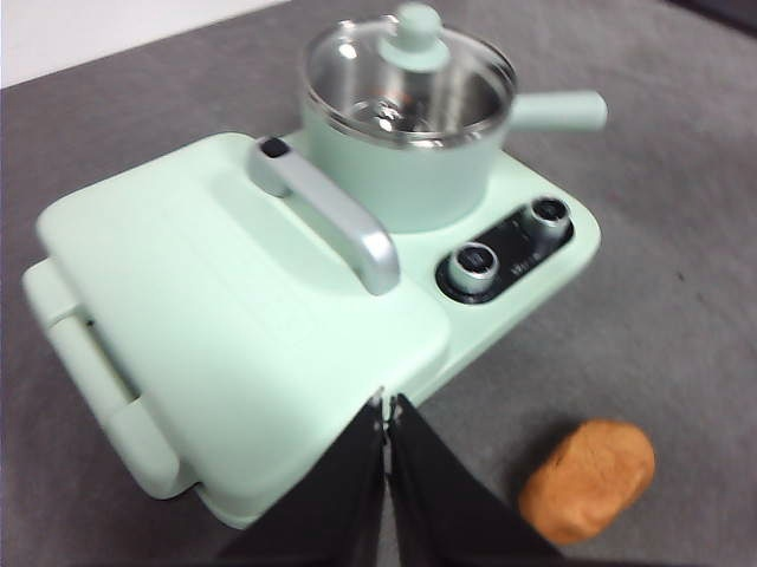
Q: How far sideways must you move the gripper to be aligned with the potato seen at (589, 477) in centimeters? Round it. Reply in plain English.
A: Maybe 12 centimeters to the right.
Q: What's the distance between the gripper's fingertips and the small steamer seen at (407, 155) in centimeters? Round it. Reply in plain English.
A: I'd put it at 25 centimeters.
Q: Along the gripper frame's vertical axis, how far is the potato seen at (589, 477) from where the gripper points in centimeters? Round it. Reply in plain English.
A: Jog 15 centimeters down.
Q: Along the approach vector, what's the offset from the TCP to the potato seen at (589, 477) in centimeters? Round it. Reply in plain English.
A: 15 centimeters more.
